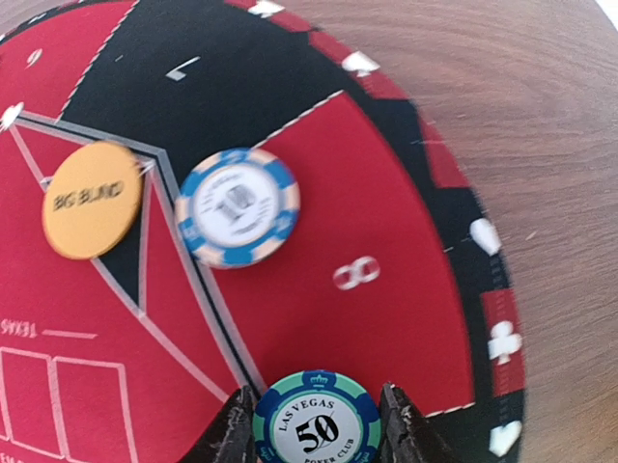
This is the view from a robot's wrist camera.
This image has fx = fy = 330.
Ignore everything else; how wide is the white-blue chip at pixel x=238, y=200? Approx. 4.1 cm
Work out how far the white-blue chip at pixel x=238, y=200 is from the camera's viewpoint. Approx. 10.4 cm
